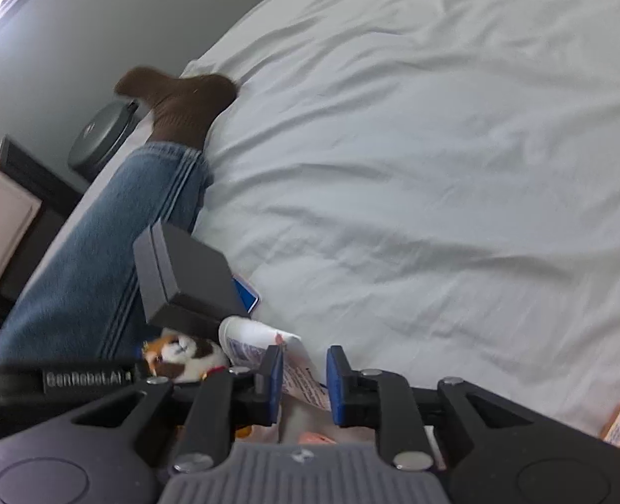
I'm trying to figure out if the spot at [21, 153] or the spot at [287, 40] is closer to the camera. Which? The spot at [287, 40] is nearer the lens.
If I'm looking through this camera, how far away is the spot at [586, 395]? I'd estimate 0.152 metres.
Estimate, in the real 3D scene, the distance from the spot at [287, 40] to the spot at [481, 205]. Roughly 0.367 metres.
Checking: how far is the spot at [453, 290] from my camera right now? I'd estimate 0.216 metres.
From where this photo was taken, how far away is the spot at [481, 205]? Maybe 0.230 metres.
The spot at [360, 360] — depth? Its depth is about 0.224 metres.
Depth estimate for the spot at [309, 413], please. Approximately 0.219 metres.
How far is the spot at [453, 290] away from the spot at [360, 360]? Straight line: 0.072 metres.
